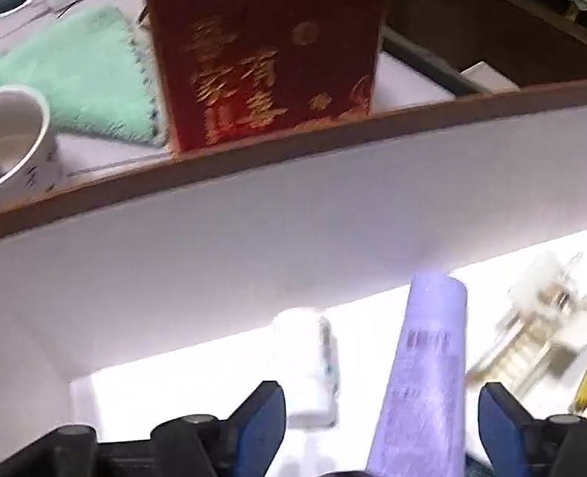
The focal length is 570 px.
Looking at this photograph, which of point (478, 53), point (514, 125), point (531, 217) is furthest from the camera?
point (478, 53)

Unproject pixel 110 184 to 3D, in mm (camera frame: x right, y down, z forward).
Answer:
(-59, -17, 175)

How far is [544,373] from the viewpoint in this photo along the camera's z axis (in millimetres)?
249

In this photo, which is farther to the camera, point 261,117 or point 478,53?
point 478,53

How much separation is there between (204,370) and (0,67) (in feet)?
0.904

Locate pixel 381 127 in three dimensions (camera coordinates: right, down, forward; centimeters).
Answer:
(2.9, -3.8, 19.0)

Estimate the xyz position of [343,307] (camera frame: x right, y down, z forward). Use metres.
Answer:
(0.024, 0.033, 0.274)

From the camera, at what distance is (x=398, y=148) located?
199 mm

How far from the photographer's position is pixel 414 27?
1.752m

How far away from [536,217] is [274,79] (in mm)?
146

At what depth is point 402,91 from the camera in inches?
15.24

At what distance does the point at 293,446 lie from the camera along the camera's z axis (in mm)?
234

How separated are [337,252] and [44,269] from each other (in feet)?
0.387

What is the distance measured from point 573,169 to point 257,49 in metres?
0.156

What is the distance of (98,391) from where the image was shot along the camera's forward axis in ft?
0.819

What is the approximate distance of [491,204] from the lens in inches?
9.67

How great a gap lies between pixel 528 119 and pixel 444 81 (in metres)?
0.203

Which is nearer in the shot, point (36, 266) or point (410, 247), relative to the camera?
point (36, 266)

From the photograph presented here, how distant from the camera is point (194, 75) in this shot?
0.821 feet

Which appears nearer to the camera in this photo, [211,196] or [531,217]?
[211,196]

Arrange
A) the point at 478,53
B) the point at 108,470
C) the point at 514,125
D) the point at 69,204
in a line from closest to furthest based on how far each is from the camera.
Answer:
the point at 108,470, the point at 69,204, the point at 514,125, the point at 478,53

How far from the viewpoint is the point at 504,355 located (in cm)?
22.5

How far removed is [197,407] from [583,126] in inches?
8.30
